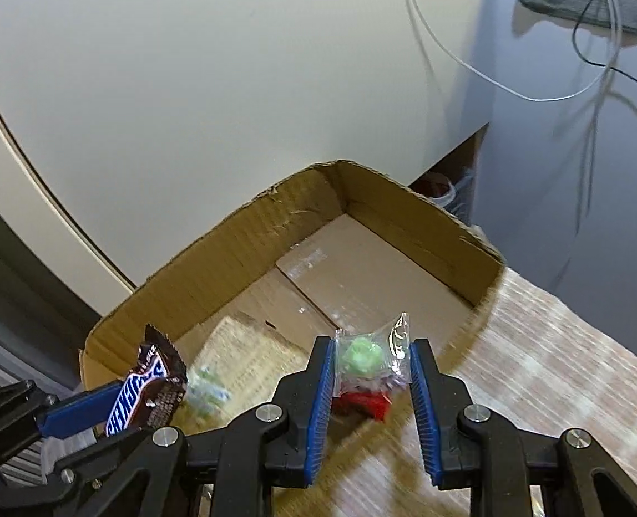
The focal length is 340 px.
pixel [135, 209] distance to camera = 260 millimetres
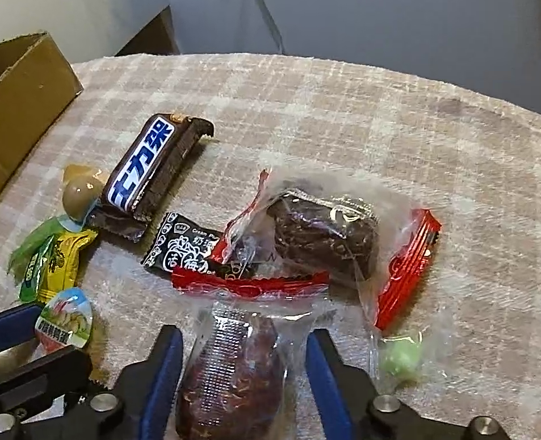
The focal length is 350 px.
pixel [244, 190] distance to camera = 170 millimetres
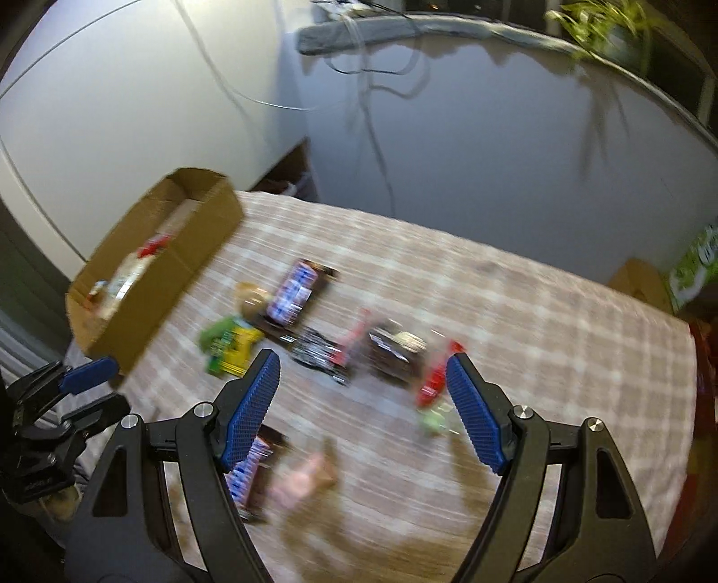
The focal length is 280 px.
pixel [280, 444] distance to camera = 161 millimetres
